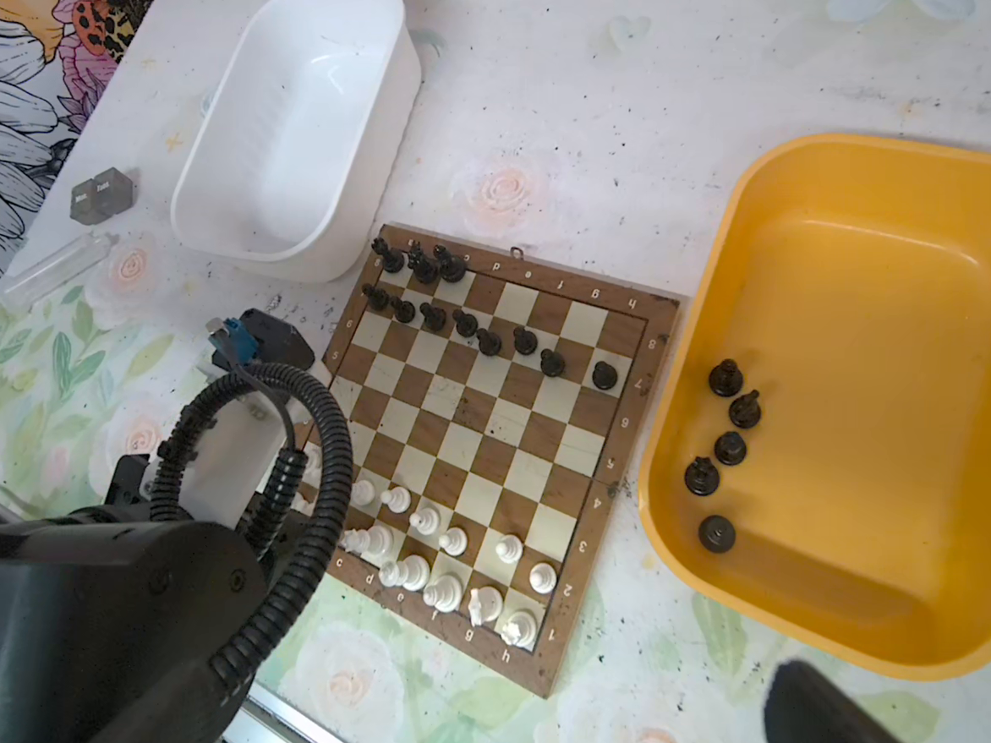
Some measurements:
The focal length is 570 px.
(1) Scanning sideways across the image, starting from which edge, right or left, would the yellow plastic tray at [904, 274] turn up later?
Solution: left
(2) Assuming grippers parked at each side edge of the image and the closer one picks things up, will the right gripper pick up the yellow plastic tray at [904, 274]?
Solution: yes
